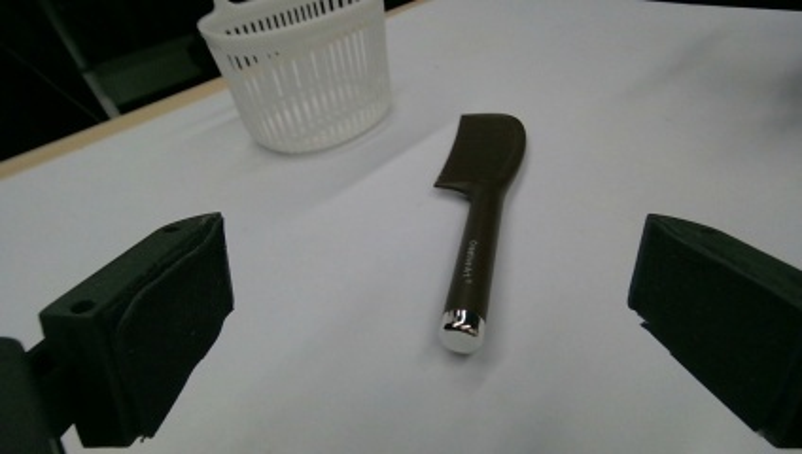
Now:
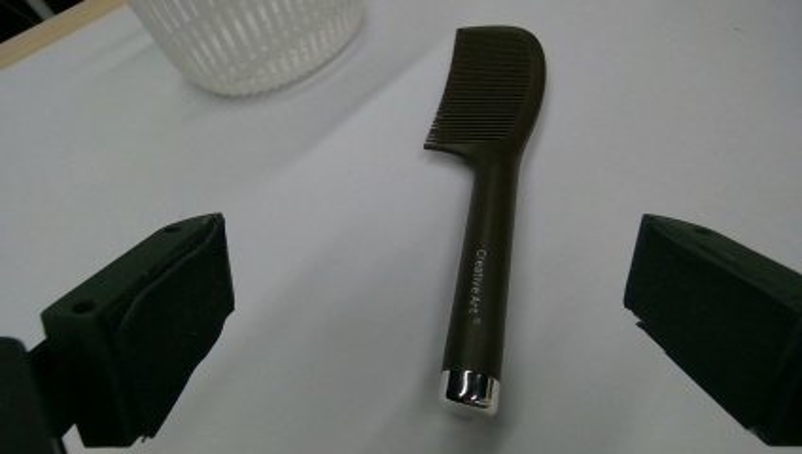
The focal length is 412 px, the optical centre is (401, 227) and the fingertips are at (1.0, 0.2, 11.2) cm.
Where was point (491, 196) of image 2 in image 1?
[482, 210]
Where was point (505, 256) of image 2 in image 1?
[491, 247]
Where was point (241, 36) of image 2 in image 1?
[305, 112]
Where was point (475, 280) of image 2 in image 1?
[468, 258]
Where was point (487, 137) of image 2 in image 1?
[480, 178]
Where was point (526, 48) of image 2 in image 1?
[511, 125]
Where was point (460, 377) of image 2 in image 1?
[456, 314]
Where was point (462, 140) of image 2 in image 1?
[462, 181]
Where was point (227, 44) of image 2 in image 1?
[295, 116]
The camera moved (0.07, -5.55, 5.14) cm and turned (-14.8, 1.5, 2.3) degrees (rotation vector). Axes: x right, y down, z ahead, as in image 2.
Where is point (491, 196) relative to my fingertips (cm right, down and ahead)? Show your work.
Match in image 1: (482, 210)
Lens distortion: small
With the camera's turn undone = (482, 210) rotated by (14.8, -1.5, -2.3) degrees = (471, 97)
Disparity in y = 97 - 196 = -99 px
Pixels from centre = 97 - 227 = -130 px
Depth = (focal length · move down - pixels from centre · move ahead) / disparity = (412 · (-5.55) - (-130) · 5.14) / (-99) = (-2286.6 - (-668.2)) / (-99) = -1618.4 / (-99) = 16.3 cm
Right of the camera = (x - centre x) · depth / focal length = (491 - 401) · 16.3 / 412 = 3.6 cm
Down from the camera = (y - centre y) · depth / focal length = (196 - 227) · 16.3 / 412 = -1.2 cm
Offset = (right, down, depth) - fingertips = (3.6, -1.2, 16.3) - (1.0, 0.2, 11.2) = (2.6, -1.4, 5.1) cm
Between the fingers? no
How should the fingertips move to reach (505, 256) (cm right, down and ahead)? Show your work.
Match in image 1: (491, 247)
Lens distortion: small
With the camera's turn undone = (491, 247) rotated by (14.8, -1.5, -2.3) degrees = (480, 136)
Disparity in y = 136 - 256 = -120 px
Pixels from centre = 136 - 227 = -91 px
Depth = (focal length · move down - pixels from centre · move ahead) / disparity = (412 · (-5.55) - (-91) · 5.14) / (-120) = (-2286.6 - (-467.74)) / (-120) = -1818.86 / (-120) = 15.2 cm
Right of the camera = (x - centre x) · depth / focal length = (505 - 401) · 15.2 / 412 = 3.8 cm
Down from the camera = (y - centre y) · depth / focal length = (256 - 227) · 15.2 / 412 = 1.1 cm
Offset = (right, down, depth) - fingertips = (3.8, 1.1, 15.2) - (1.0, 0.2, 11.2) = (2.8, 0.9, 4.0) cm
Between the fingers? no
